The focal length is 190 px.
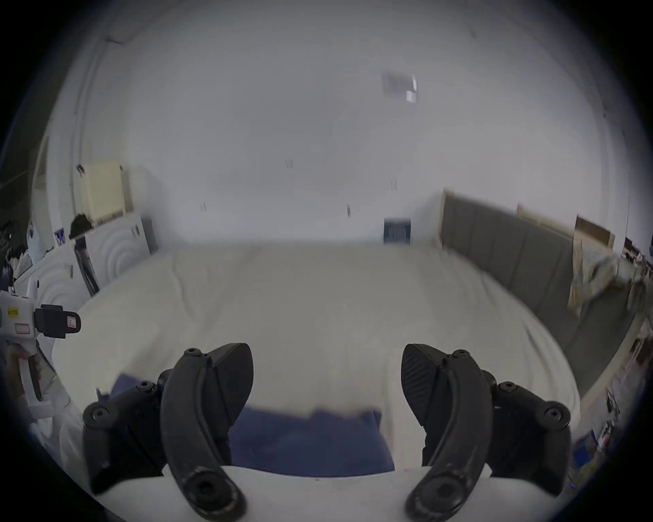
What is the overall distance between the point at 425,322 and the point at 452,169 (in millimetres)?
1057

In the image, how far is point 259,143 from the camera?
970 mm

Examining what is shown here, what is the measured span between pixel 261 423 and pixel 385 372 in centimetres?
27.6

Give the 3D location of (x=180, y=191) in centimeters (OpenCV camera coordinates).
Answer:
(-105.7, -50.6, 107.9)

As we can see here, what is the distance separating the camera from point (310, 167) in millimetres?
1033

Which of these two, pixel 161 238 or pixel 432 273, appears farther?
pixel 161 238

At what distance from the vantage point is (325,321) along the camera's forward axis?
1.729ft

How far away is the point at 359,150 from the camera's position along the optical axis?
984mm

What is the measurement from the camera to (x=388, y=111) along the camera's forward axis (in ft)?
2.86

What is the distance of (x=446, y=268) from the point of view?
73.7cm

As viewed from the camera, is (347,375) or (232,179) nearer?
(347,375)

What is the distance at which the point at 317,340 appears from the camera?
0.46 metres

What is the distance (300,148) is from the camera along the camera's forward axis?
98.8 centimetres

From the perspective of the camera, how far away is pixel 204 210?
3.731ft

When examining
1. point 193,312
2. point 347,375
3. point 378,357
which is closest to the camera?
point 347,375

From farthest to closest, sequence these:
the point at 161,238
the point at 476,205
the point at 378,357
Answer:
the point at 161,238 > the point at 476,205 > the point at 378,357

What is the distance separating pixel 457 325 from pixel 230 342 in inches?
24.78

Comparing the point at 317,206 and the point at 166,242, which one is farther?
the point at 166,242

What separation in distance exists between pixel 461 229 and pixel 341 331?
2.640 feet

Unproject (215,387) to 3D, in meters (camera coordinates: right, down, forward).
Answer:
(-0.047, 0.053, 0.061)

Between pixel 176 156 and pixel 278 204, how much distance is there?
34.94 inches

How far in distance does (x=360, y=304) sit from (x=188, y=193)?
1.34 m

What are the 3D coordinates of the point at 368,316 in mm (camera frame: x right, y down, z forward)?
(121, 159, 537)
